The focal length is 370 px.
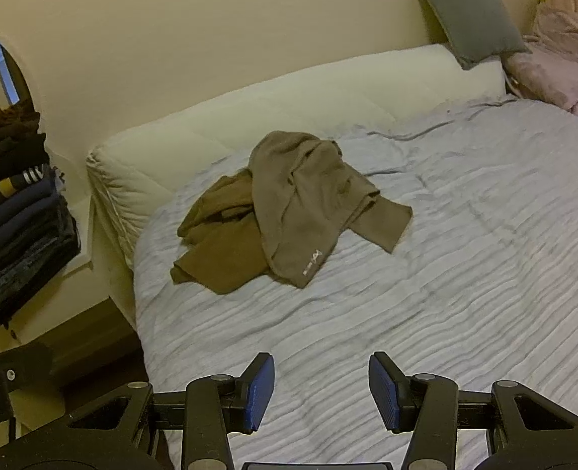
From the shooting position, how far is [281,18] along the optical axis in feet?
3.364

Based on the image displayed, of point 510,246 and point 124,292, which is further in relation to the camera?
point 124,292

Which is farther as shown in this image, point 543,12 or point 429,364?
point 543,12

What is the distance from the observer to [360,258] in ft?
2.198

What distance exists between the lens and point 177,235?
2.595 ft

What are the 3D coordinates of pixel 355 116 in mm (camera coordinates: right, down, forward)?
(189, -348, 1046)

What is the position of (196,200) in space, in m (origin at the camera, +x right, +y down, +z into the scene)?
(-0.200, -0.076, 0.797)

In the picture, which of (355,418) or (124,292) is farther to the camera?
(124,292)

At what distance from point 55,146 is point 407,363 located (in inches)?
41.64

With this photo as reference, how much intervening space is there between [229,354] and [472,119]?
1.020 m

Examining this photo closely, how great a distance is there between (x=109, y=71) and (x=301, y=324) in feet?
2.833

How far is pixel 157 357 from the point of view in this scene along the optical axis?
2.001 feet

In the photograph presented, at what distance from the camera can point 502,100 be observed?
3.882ft

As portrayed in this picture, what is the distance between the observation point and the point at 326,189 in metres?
0.728

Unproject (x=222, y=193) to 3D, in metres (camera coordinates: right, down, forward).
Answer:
(-0.133, -0.083, 0.741)

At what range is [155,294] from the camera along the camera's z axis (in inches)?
28.95

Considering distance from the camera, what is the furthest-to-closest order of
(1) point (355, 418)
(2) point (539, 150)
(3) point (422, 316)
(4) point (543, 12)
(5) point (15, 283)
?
(4) point (543, 12) → (2) point (539, 150) → (5) point (15, 283) → (3) point (422, 316) → (1) point (355, 418)

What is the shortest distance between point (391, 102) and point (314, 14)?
38.1cm

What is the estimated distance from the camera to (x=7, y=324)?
727 millimetres

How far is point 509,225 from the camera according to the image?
691 millimetres

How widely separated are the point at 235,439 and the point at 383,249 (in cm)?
42.2

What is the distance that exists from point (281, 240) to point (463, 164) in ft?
1.735

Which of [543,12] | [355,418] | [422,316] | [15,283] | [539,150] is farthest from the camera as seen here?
[543,12]
